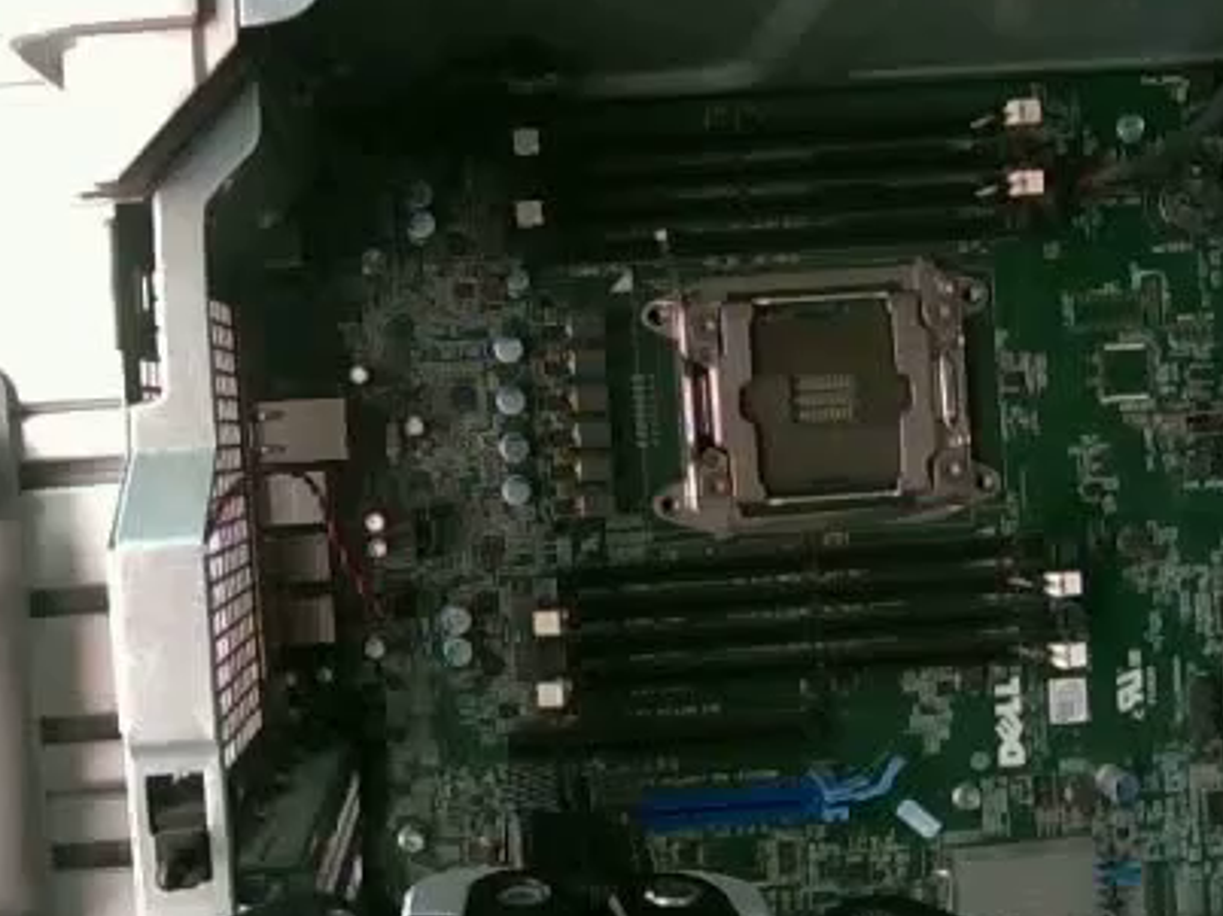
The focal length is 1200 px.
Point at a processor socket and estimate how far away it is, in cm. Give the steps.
Pixel: (822, 375)
Edge pixels: (683, 410), (964, 383)
Size in the image = √((964 − 683)² + (410 − 383)²) = 282 px
Actual size ≈ 8.4 cm
Distance = focal length × actual size ÷ size in the image = 1200 × 8.4 ÷ 282 = 35.7 cm
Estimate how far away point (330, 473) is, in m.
0.329
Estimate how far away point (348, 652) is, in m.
0.353
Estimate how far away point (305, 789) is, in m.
0.298
